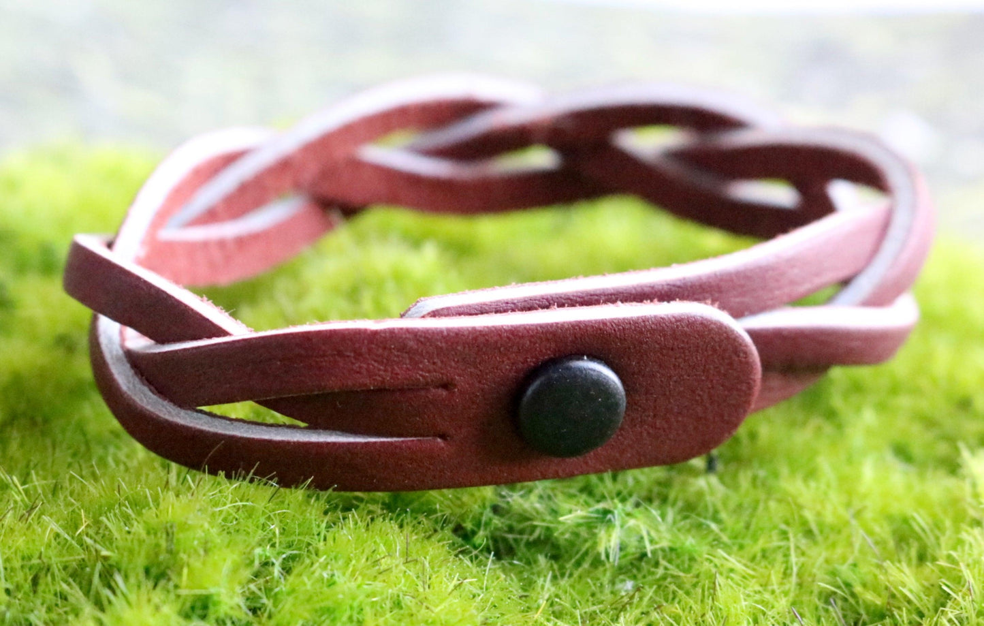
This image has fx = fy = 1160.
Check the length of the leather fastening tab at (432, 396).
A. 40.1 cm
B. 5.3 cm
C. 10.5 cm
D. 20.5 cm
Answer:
B
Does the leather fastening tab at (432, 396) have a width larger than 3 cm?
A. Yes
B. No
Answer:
B
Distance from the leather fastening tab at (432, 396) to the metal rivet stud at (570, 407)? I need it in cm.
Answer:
1.1 cm
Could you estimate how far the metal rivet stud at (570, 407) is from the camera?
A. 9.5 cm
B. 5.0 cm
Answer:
A
